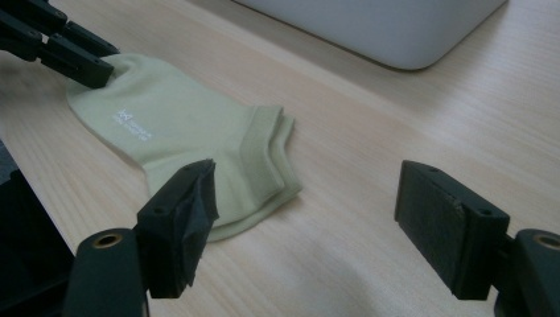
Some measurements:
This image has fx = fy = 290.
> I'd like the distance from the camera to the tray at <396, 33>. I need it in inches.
8.0 in.
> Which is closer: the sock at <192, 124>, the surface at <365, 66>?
The sock at <192, 124>.
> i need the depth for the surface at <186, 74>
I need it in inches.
9.4 in.
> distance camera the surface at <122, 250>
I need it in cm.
6.1 cm.
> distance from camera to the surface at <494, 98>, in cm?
20.9 cm.
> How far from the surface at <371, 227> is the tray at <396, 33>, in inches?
5.5 in.
